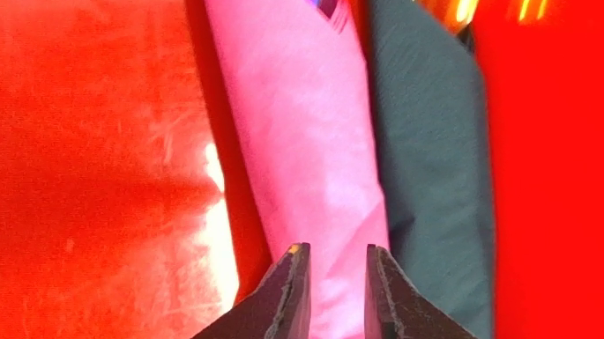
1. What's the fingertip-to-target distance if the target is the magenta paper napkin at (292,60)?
About 5.9 centimeters
